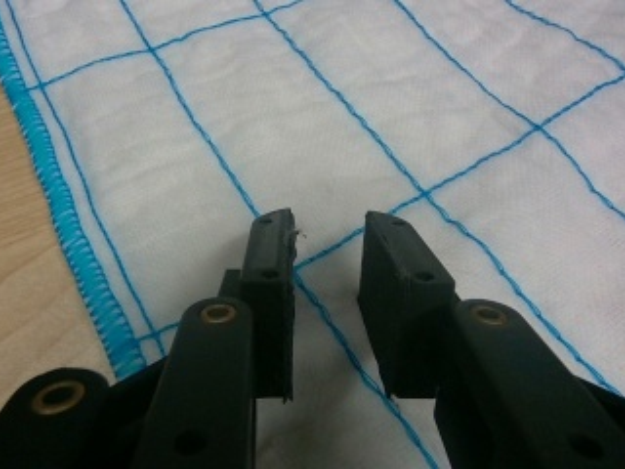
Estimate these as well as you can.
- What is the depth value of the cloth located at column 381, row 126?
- 141 mm.
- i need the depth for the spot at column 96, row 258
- 110 mm.
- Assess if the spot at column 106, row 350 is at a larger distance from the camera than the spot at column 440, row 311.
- Yes.
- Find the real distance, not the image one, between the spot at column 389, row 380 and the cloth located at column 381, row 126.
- 89 mm.
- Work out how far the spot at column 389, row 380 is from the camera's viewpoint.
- 79 mm.
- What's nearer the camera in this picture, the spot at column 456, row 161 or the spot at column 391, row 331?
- The spot at column 391, row 331.
